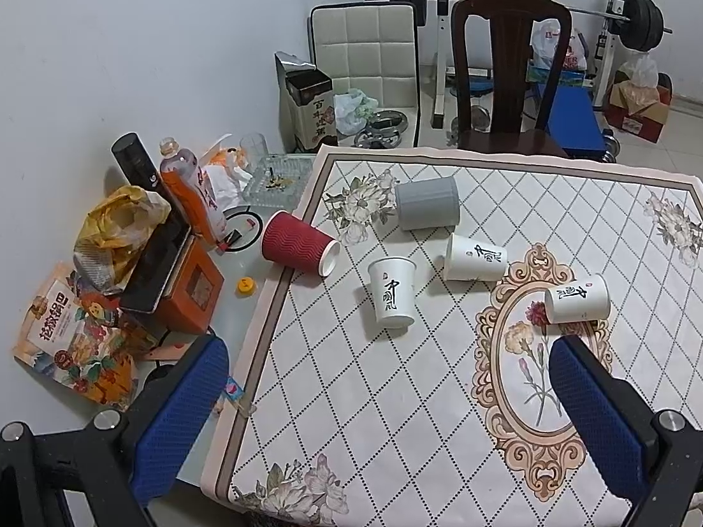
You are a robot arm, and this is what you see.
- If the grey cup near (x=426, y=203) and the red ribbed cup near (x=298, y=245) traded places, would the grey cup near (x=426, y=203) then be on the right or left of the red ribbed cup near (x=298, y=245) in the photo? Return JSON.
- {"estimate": "left"}
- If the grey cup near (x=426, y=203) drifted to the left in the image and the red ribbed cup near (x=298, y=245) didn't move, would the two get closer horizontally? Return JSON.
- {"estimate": "yes"}
